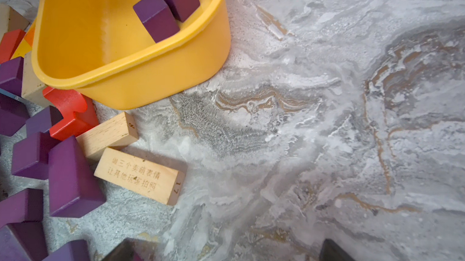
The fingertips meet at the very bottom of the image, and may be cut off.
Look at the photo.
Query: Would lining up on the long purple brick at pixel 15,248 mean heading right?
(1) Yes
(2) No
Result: 2
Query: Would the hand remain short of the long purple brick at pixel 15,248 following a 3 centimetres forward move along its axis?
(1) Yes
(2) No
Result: 1
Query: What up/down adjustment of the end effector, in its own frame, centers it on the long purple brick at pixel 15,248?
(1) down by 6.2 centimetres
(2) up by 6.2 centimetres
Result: 1
